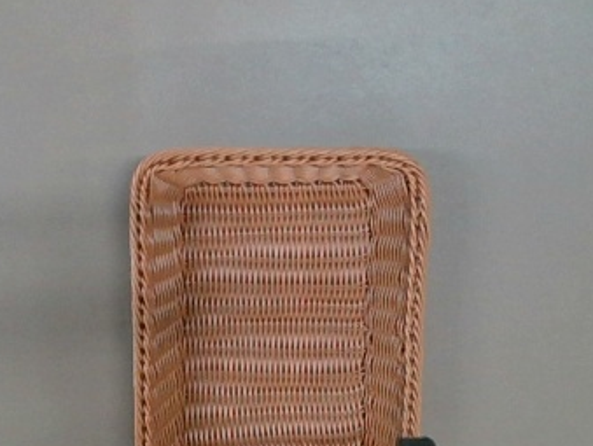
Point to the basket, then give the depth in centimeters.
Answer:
[279, 341], 61.9 centimeters

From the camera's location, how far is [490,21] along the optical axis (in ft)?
1.92

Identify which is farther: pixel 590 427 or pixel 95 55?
pixel 590 427

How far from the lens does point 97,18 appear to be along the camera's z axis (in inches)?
22.14

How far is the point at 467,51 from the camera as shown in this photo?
58.8 cm

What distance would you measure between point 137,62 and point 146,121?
5.1cm

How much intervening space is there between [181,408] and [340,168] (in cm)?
26.5

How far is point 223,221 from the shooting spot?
1.964ft

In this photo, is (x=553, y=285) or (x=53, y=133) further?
(x=553, y=285)

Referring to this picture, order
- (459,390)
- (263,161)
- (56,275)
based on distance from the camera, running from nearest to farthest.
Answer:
(263,161) → (56,275) → (459,390)

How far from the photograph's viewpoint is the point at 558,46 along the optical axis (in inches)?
23.30

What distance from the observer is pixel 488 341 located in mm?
629

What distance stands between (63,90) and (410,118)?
0.988 feet

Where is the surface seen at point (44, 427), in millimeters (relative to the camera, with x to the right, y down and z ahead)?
(-234, 190, 615)

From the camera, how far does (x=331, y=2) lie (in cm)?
57.5

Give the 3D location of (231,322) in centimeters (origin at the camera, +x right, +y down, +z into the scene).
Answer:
(-5.9, 9.0, 61.4)

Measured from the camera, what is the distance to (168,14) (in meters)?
0.57

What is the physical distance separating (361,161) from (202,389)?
10.09 inches
